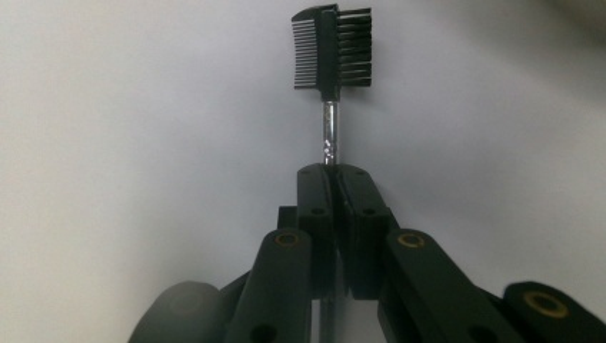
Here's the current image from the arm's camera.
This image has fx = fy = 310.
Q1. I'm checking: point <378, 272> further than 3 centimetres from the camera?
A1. Yes.

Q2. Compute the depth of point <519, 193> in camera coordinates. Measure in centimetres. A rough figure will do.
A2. 11 centimetres.

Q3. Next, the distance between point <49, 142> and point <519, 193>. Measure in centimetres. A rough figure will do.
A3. 18 centimetres.

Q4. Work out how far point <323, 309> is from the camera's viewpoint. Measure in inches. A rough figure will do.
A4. 4 inches.

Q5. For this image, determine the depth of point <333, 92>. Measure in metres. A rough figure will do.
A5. 0.08 metres.

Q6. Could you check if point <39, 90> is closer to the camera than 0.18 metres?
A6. Yes.

